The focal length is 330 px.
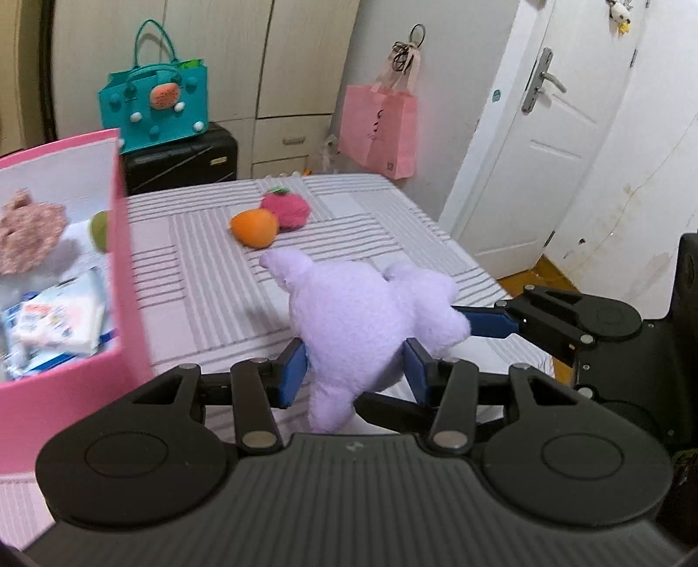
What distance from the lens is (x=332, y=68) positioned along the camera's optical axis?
1.082m

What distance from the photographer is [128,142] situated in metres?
0.655

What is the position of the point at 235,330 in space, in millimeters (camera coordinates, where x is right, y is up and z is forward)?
(-96, -51, 254)

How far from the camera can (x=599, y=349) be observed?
122 millimetres

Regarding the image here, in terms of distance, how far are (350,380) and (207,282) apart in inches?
7.73

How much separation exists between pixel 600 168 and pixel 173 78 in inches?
68.84

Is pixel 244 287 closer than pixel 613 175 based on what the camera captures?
Yes

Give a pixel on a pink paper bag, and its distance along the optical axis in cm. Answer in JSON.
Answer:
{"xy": [378, 127], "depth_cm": 96.9}

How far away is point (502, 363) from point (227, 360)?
0.831 ft

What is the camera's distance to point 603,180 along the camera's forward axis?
1.192 m

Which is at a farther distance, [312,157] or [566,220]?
[566,220]

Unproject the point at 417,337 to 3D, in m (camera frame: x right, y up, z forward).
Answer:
(0.035, -0.037, 0.169)

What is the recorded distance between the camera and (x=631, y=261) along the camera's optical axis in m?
1.147

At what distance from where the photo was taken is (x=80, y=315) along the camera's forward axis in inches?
7.07

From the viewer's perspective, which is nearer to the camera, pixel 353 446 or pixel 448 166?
pixel 353 446

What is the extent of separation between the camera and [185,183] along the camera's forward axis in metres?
0.809

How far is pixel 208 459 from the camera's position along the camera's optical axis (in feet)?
0.163

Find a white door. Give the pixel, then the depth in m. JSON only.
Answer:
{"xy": [537, 144], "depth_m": 0.917}

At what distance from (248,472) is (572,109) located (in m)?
1.316
